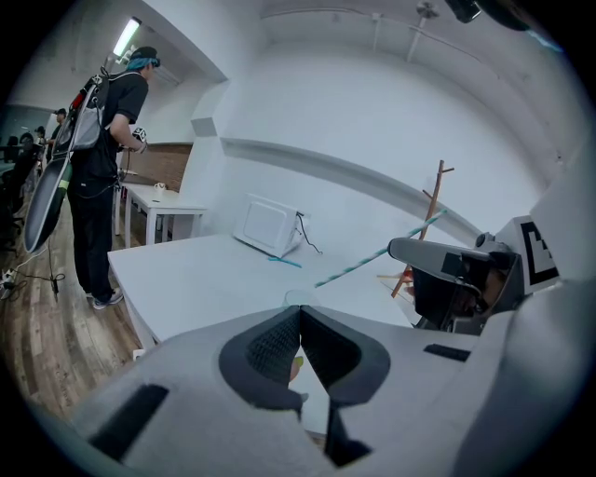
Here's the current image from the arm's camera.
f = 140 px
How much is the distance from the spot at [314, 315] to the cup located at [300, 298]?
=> Approx. 208 mm.
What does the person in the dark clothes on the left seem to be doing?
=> Standing and holding something
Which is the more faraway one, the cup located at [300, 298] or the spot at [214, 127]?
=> The spot at [214, 127].
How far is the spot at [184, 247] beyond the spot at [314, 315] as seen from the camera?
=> Approx. 350 mm.
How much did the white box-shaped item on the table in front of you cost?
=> I can't tell its price from this photo.
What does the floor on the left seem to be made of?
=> Wood or wood-look planks
